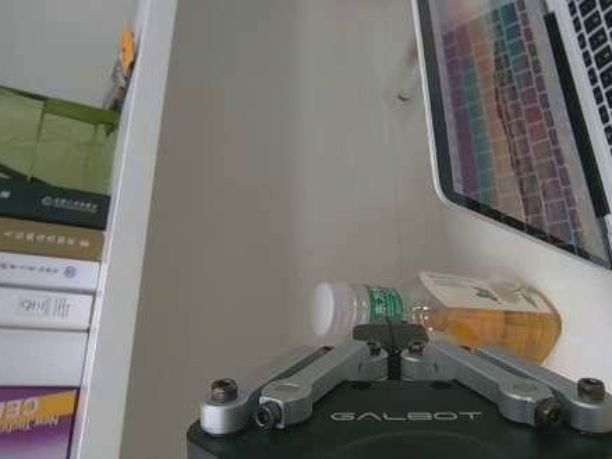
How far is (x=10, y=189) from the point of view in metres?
0.343

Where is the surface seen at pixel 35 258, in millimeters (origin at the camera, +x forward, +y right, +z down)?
(335, -156, 17)

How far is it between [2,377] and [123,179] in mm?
124

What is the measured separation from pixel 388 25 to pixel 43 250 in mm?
618

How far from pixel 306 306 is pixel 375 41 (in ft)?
1.370

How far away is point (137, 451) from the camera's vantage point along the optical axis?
0.492 meters

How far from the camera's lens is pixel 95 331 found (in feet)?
0.982

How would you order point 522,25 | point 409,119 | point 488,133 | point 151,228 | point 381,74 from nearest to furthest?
point 488,133, point 522,25, point 151,228, point 409,119, point 381,74

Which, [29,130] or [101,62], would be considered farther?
[101,62]

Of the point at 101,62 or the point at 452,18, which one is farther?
the point at 101,62

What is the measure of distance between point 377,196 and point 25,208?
0.436 meters

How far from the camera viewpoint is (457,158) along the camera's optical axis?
280 mm

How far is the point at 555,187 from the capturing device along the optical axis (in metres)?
0.353

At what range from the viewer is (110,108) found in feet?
1.475

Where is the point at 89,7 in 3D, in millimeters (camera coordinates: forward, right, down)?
(617, -237, -245)

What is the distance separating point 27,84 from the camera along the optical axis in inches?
22.12

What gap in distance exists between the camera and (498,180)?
11.83 inches

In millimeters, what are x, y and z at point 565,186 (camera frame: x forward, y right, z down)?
(365, 181, -30)

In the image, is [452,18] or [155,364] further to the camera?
[155,364]

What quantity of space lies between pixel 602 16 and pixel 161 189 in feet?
1.456

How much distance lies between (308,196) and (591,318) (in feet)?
1.130

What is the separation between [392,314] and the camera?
38.6 centimetres

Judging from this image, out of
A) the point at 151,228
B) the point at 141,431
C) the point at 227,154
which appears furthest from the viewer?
the point at 227,154
